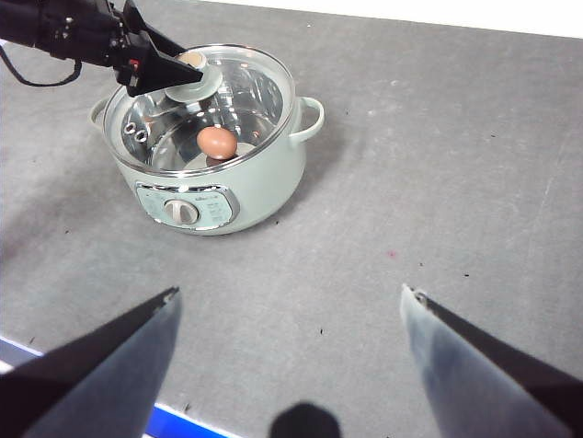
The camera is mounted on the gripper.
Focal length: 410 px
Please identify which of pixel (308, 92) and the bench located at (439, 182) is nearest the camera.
The bench located at (439, 182).
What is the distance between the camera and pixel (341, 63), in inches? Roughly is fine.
About 29 in.
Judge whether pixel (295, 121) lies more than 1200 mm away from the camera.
Nope.
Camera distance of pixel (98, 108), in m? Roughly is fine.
About 0.55 m.
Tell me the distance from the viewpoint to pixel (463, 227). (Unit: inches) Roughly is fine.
About 21 in.
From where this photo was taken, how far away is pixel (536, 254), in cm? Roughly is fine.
About 49 cm.
